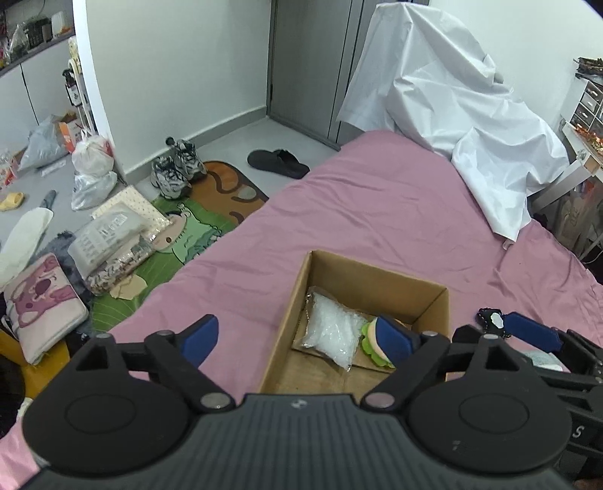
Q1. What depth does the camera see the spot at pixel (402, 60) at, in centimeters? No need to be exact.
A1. Maybe 52 cm.

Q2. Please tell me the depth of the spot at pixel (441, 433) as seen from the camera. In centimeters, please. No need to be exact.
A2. Depth: 4 cm.

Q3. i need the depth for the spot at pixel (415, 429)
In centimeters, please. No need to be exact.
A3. Somewhere near 5 cm.

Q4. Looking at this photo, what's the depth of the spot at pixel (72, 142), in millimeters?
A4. Around 1074 mm.

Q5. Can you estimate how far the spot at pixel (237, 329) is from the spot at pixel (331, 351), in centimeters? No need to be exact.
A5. Straight line: 11 cm.

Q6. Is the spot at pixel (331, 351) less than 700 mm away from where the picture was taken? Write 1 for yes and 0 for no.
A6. 1

